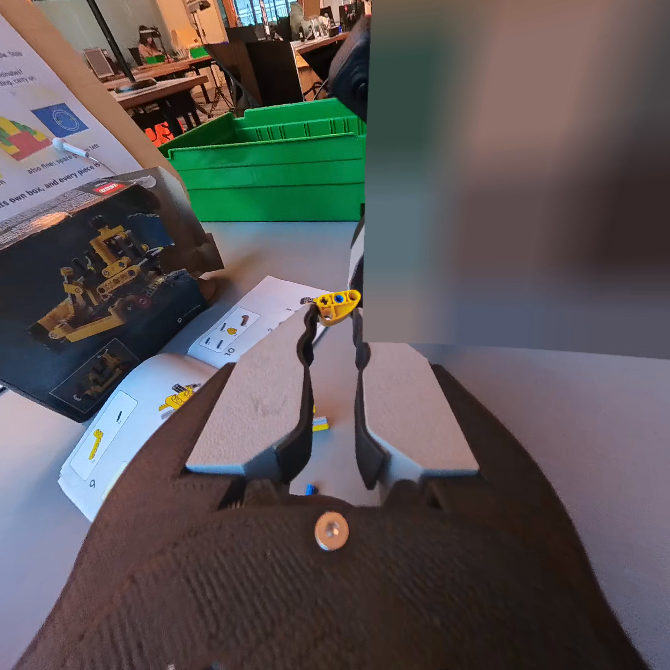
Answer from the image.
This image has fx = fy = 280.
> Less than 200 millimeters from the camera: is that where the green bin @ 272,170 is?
No.
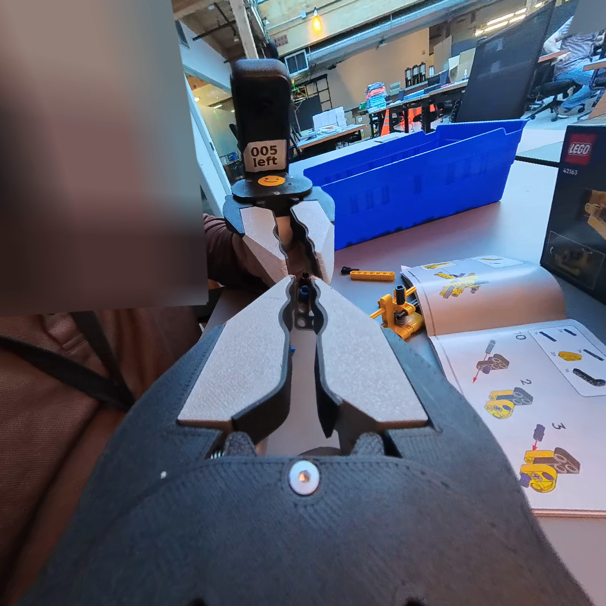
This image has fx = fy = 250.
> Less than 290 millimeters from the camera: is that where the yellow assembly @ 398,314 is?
Yes.
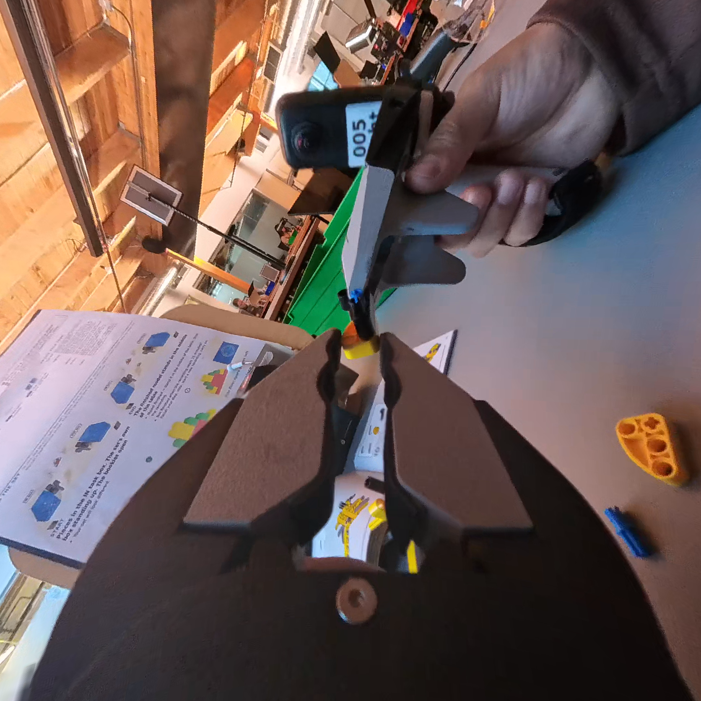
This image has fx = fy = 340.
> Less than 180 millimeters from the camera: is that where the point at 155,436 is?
No.
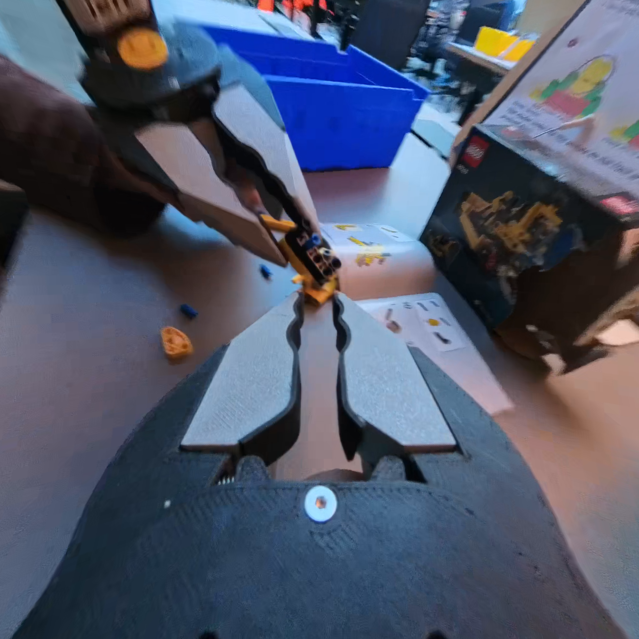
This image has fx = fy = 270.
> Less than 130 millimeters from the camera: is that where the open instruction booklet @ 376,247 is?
No.
